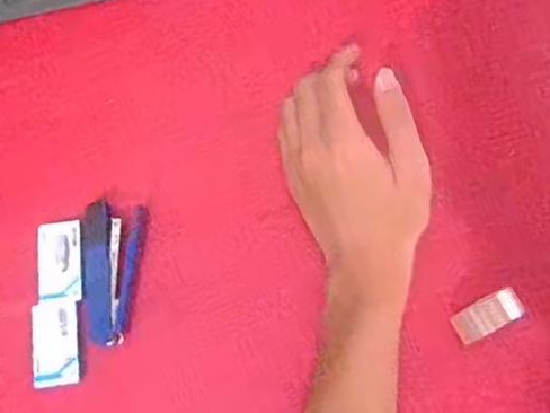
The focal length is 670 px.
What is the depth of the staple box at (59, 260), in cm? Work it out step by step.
Edges: (60, 221), (61, 298)
Actual span ≈ 5.3 cm
Apparent span = √((61 − 60)² + (298 − 221)²) = 77 px
Depth = focal length × actual span ÷ apparent span = 670 × 5.3 ÷ 77 = 46.1 cm
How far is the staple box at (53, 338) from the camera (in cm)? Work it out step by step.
Edges: (52, 299), (58, 387)
Actual span ≈ 5.9 cm
Apparent span = √((58 − 52)² + (387 − 299)²) = 88 px
Depth = focal length × actual span ÷ apparent span = 670 × 5.9 ÷ 88 = 44.9 cm
